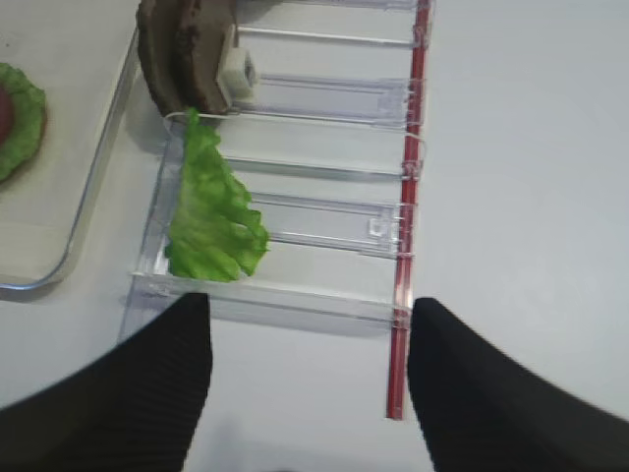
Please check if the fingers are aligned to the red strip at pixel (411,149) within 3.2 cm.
nope
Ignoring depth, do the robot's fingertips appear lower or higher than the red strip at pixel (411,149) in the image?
lower
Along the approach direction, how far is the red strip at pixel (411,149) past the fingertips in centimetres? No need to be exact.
24
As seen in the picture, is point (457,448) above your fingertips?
nope
